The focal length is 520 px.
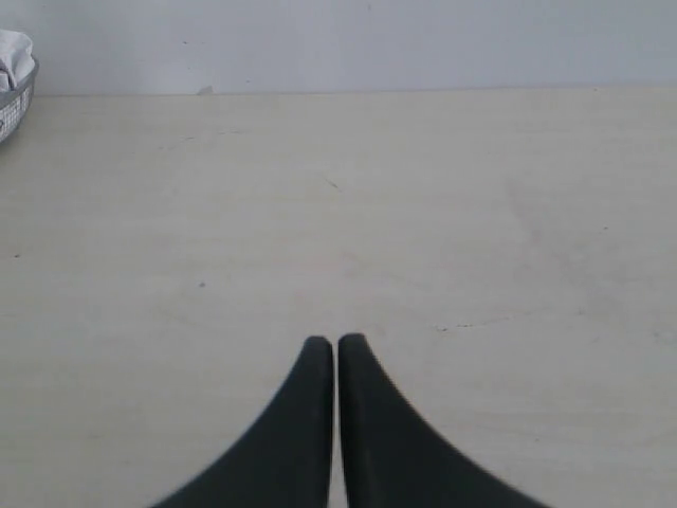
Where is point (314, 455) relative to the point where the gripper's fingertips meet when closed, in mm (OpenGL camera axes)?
(-5, 4, 49)

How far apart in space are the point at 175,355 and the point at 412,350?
0.15 m

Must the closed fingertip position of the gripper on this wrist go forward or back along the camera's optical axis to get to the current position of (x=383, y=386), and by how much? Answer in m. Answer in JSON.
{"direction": "back", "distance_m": 0.029}

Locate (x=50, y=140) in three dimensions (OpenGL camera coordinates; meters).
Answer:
(-0.317, 0.103, -0.582)

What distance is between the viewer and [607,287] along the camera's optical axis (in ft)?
1.21

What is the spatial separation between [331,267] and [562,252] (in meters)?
0.18

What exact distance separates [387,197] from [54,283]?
0.28 m

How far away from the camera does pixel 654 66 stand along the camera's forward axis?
0.61 meters

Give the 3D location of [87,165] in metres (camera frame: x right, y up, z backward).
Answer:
(-0.254, 0.068, -0.534)

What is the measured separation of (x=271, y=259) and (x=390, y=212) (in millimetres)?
114

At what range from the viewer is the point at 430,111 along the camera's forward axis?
1.977ft

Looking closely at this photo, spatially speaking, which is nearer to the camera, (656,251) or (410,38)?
(656,251)

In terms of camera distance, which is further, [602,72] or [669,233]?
[602,72]

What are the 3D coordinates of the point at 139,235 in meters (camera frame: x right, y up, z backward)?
(-0.165, -0.002, -0.436)

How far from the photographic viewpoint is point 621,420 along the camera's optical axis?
0.944 ft

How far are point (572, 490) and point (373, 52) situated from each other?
0.51 meters

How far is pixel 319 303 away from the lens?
1.201ft

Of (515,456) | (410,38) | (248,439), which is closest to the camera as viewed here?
(248,439)

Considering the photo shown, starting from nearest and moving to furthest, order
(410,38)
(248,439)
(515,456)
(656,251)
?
(248,439) → (515,456) → (656,251) → (410,38)

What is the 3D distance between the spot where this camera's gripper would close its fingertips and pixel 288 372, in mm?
209

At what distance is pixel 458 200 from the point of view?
45.8cm

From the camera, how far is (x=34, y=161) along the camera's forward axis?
1.791ft

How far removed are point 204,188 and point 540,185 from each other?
30.8 cm

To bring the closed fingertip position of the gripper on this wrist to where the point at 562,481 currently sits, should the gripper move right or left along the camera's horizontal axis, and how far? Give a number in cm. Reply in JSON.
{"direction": "right", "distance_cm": 11.1}

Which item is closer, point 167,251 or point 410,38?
point 167,251

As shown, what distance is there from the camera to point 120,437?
11.45 inches

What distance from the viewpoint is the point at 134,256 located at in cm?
41.5
